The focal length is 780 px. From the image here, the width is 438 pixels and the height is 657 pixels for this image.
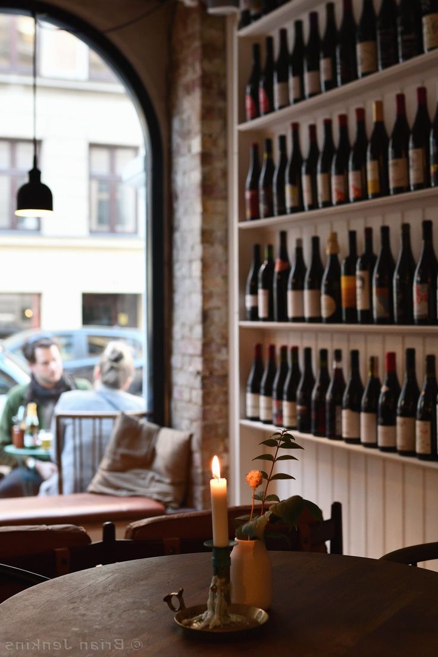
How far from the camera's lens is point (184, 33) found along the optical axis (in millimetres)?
4324

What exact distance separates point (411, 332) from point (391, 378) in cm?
18

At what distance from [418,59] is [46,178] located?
251cm

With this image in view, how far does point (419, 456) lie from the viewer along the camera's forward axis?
262cm

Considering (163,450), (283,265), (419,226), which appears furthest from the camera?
(163,450)

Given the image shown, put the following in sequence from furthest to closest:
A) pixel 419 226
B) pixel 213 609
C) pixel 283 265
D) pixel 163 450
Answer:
pixel 163 450 > pixel 283 265 > pixel 419 226 > pixel 213 609

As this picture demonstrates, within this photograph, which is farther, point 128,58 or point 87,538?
point 128,58

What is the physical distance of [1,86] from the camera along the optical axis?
434 cm

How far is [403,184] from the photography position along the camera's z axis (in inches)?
107

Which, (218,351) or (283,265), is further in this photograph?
(218,351)

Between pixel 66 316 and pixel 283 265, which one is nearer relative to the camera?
pixel 283 265

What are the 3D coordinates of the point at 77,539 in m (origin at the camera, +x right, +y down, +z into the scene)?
(-0.36, 0.54, 1.97)

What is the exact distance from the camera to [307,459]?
3.45 meters

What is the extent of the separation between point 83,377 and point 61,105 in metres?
1.58

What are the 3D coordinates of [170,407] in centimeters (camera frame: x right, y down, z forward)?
(-28, 46, 454)

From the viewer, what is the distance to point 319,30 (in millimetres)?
3318

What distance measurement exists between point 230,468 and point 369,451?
1.46 m

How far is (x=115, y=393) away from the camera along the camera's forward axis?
4.58 meters

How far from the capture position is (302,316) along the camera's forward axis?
10.7 ft

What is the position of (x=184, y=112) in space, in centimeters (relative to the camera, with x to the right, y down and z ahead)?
(-19, -121, 435)

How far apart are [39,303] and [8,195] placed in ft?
2.06

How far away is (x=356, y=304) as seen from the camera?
3002mm

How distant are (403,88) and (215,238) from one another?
1540 millimetres
